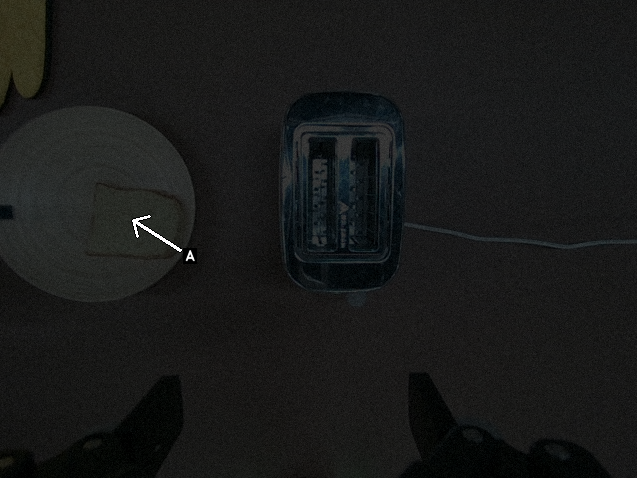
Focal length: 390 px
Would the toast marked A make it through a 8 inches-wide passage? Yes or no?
Yes.
